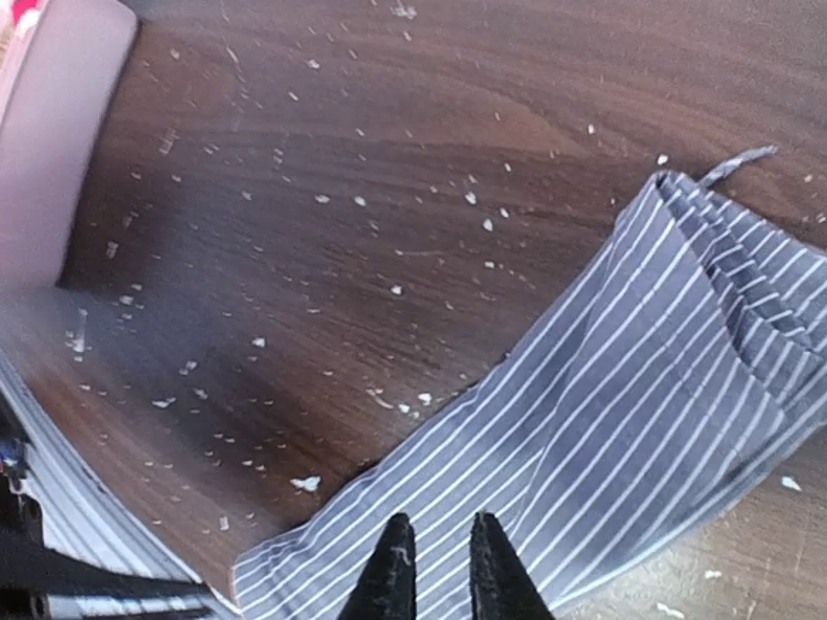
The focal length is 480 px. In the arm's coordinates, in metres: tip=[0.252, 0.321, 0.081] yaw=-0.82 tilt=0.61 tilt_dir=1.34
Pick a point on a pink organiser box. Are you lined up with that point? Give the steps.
Pink organiser box: pixel (39, 119)
Where the gripper would land if it went straight down: (512, 453)
Error right in the image ≈ -0.281 m
Error up in the image ≈ 0.171 m
Image right, in the arm's axes = (cos(yaw), sin(yaw)) = (cos(-0.82), sin(-0.82)) = (0.682, -0.731)
Image up, in the arm's axes = (-sin(yaw), cos(yaw)) = (0.731, 0.682)
Move = error right × image right + error up × image up = -0.281 × (0.682, -0.731) + 0.171 × (0.731, 0.682) = (-0.067, 0.322) m
New position = tip + move = (0.252, 0.321) + (-0.067, 0.322) = (0.185, 0.643) m
Distance to move = √((-0.067)² + 0.322²) = 0.329 m
Lined up (within 0.02 m)? 0.329 ≥ 0.02, so no
